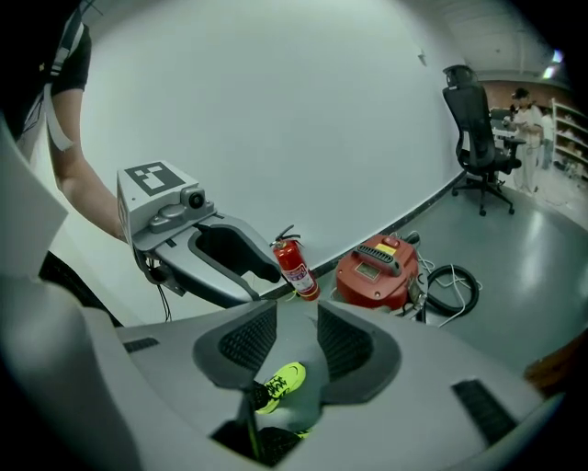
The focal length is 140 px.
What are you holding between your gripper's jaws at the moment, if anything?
My gripper's jaws are open and not holding anything.

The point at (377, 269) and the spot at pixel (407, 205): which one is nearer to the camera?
The point at (377, 269).

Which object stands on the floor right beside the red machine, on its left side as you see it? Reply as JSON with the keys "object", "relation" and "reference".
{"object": "fire extinguisher", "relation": "next to", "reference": "red machine"}

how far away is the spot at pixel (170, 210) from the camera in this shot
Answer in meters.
0.112 meters.

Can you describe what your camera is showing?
Past gripper jaws in the foreground, I see an indoor space with a white wall and grey floor, a second gripper-like device near a person's arm, some red equipment, a black office chair, and people and shelves in the background.

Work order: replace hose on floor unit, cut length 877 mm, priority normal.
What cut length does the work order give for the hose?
The work order gives a cut length of 877 mm.

